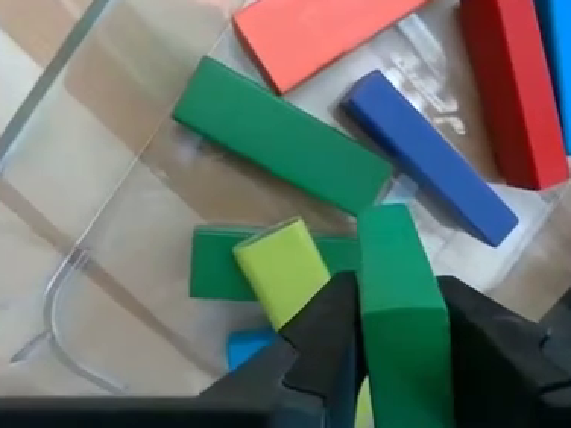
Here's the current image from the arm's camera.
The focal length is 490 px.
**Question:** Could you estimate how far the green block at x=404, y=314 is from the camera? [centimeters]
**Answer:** Around 8.1cm.

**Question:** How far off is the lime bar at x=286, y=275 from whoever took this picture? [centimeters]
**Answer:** It's about 16.1cm away.

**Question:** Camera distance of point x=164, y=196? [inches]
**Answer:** Roughly 7.3in.

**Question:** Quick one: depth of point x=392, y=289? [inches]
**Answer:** 3.5in or so.

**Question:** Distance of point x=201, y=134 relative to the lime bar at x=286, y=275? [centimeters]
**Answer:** About 5.5cm, straight-line.

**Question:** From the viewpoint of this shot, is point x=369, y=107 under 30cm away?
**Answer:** Yes.

